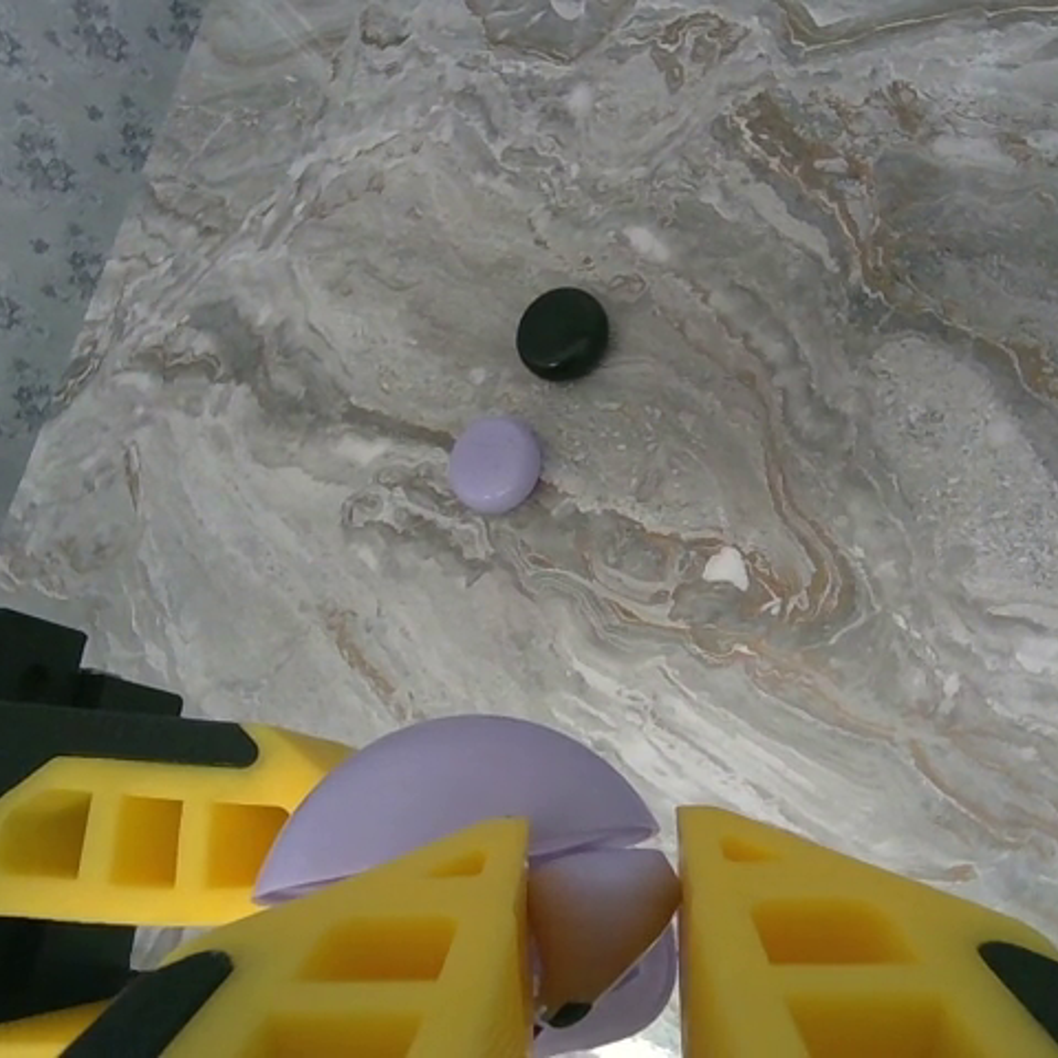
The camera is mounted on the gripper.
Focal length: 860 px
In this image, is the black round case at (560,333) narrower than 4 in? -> Yes.
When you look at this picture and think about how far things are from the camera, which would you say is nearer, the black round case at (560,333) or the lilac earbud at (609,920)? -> The lilac earbud.
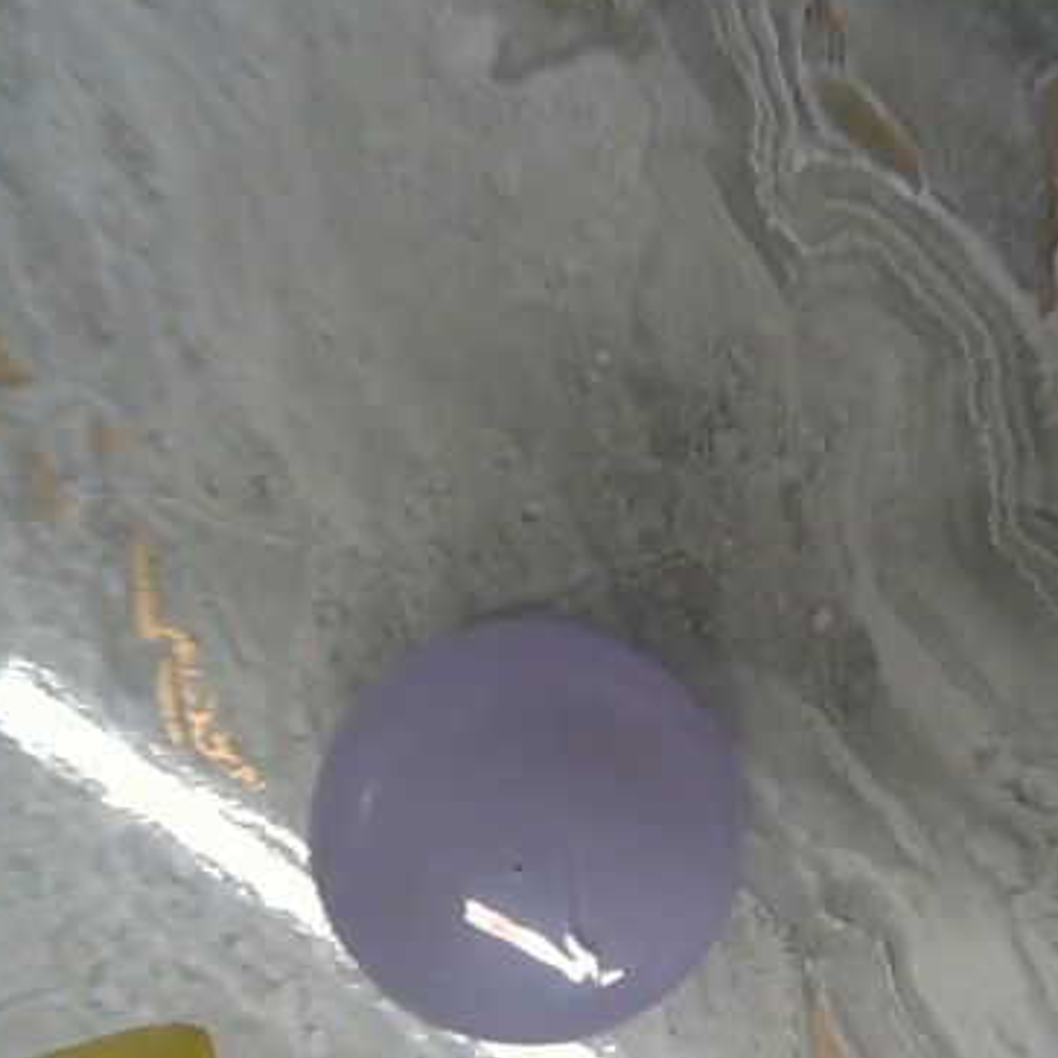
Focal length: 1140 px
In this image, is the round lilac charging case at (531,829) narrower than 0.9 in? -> No.
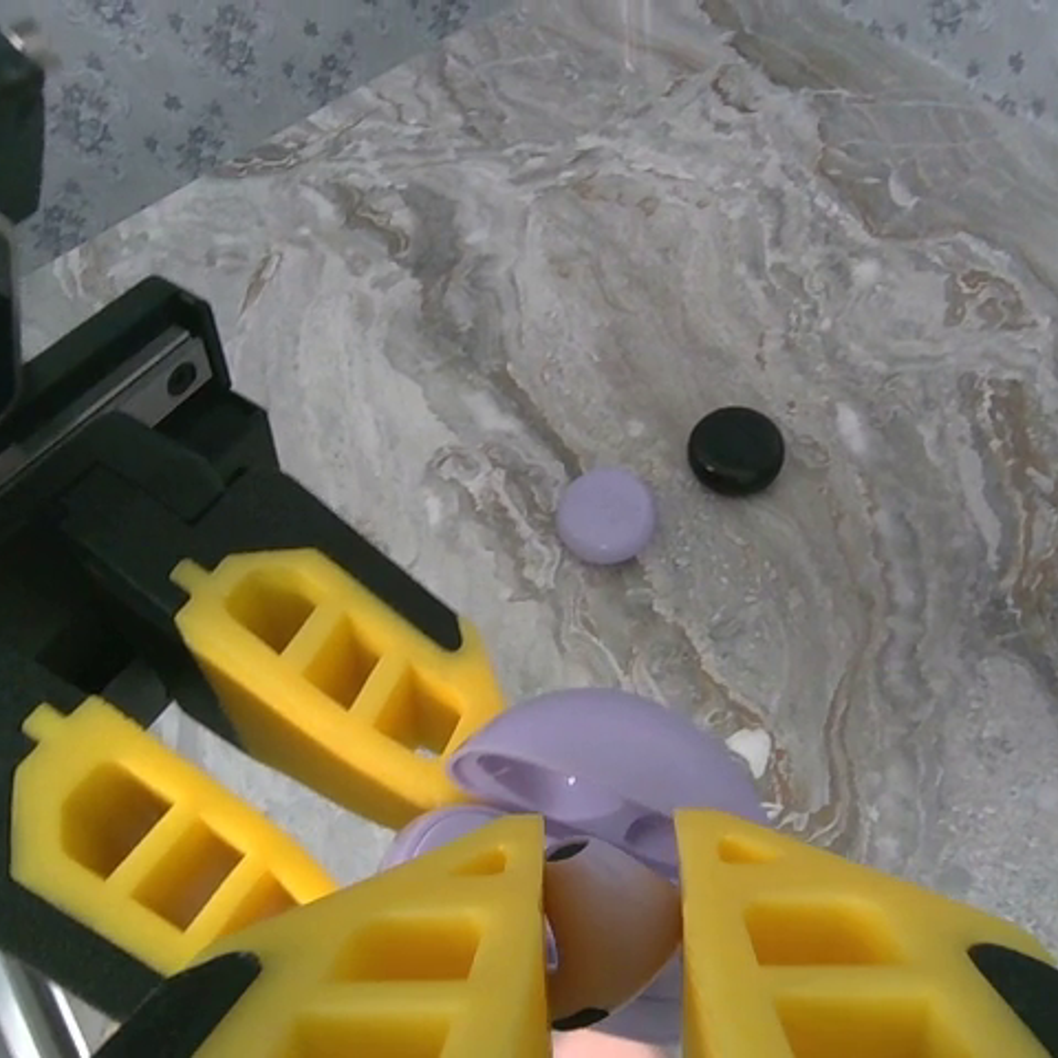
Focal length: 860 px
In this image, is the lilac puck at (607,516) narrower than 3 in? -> Yes.
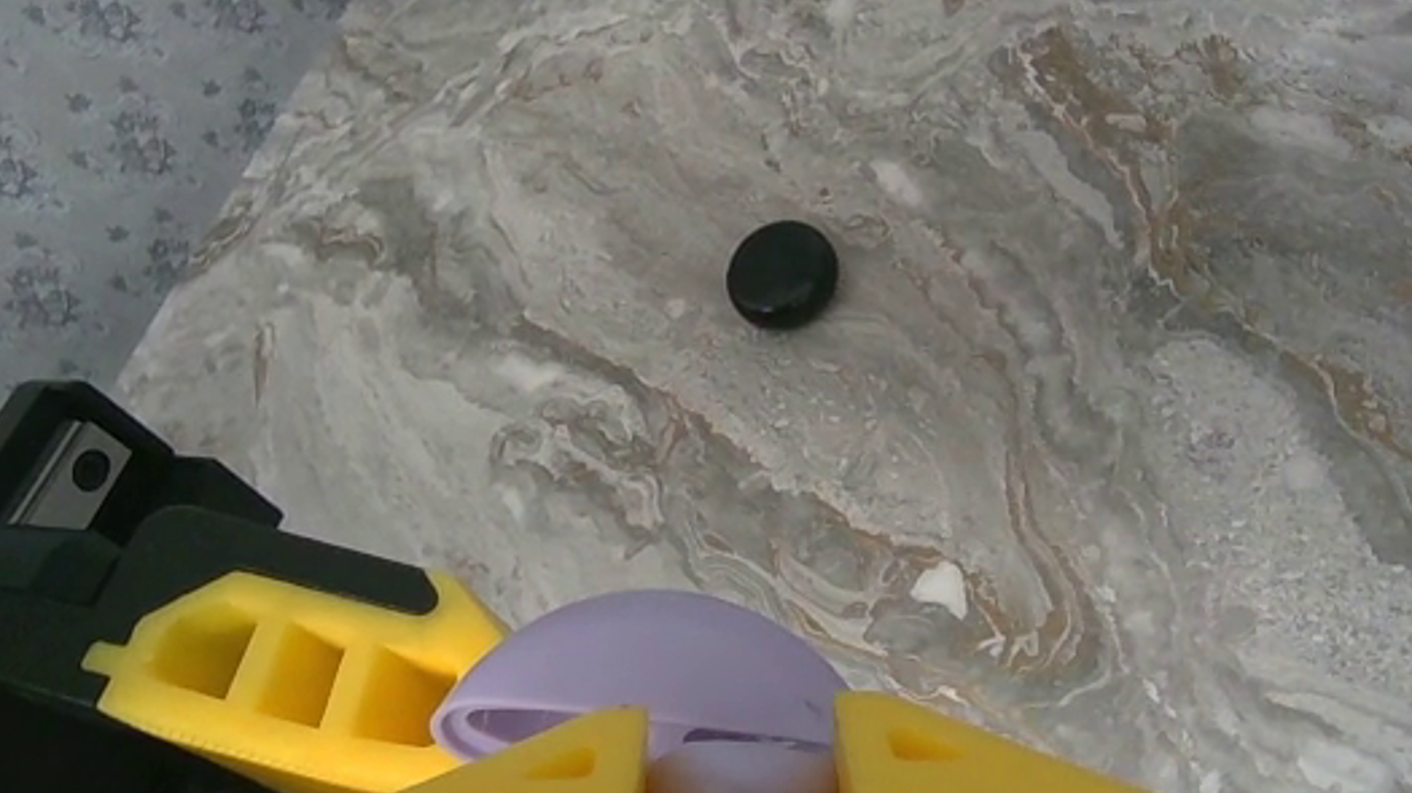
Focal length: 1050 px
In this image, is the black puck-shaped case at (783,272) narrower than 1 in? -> No.
